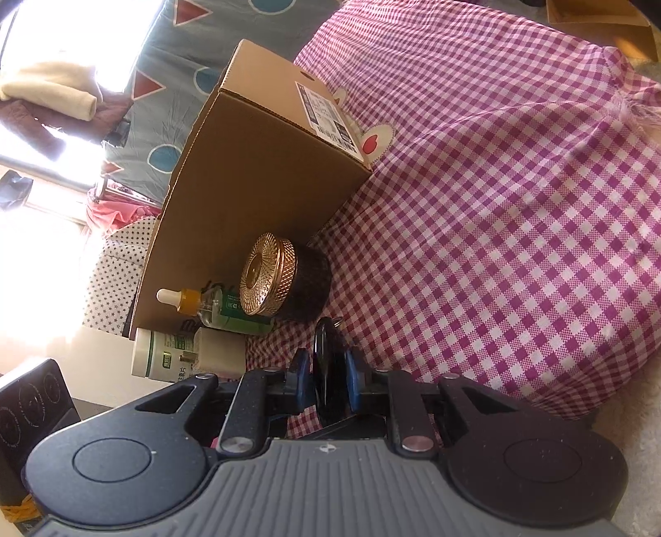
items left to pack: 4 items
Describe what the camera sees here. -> The view is turned on its side and shows a checked cloth with a cardboard box, a dropper bottle, a dark jar with a gold-coloured lid and a white container. A dark grey gripper fills the bottom of the picture. Bright light comes in on the left, near some folded fabric.
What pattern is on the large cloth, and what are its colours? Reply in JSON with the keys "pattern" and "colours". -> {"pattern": "checked", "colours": ["purple", "white"]}
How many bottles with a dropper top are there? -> There is one bottle with a dropper top.
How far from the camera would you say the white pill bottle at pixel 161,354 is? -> around 26.4 centimetres
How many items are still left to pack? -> There are 4 items left to pack.
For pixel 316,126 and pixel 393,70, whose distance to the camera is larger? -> pixel 393,70
